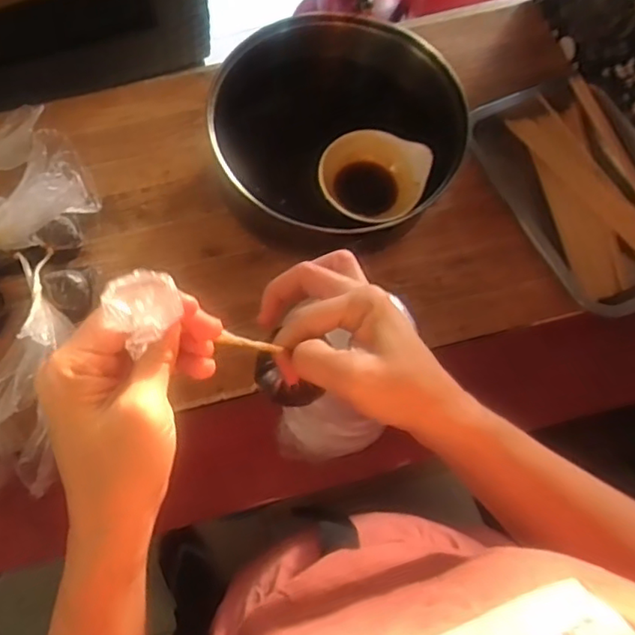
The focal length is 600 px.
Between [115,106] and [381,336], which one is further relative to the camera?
[115,106]

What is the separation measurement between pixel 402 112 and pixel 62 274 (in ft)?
1.230

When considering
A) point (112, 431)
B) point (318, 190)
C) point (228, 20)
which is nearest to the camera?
point (112, 431)

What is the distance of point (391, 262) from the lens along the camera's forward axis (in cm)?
65.7

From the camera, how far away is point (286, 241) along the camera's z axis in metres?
0.629

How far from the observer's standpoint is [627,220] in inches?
28.03

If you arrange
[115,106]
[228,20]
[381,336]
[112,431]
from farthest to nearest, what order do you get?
[228,20] > [115,106] > [381,336] > [112,431]

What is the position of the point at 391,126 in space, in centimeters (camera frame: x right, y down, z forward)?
(6.8, -19.5, 60.6)

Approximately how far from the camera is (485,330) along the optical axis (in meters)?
0.663

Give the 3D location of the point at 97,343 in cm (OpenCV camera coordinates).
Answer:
(-10.4, 1.1, 26.7)

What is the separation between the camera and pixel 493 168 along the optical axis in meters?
0.681

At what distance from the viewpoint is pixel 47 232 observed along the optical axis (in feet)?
1.869

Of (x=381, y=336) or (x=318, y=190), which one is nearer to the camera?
(x=381, y=336)

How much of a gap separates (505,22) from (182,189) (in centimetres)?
46.9

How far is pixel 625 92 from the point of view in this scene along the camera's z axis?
70.6cm

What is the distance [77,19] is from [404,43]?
0.462m

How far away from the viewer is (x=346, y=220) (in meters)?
0.590

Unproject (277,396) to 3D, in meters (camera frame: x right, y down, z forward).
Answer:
(-0.029, 0.047, 0.387)

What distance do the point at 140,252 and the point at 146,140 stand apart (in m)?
0.147

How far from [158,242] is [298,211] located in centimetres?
15.7

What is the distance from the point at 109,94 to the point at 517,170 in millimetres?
479

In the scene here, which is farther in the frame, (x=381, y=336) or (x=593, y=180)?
(x=593, y=180)

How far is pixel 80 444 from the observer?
25.9cm
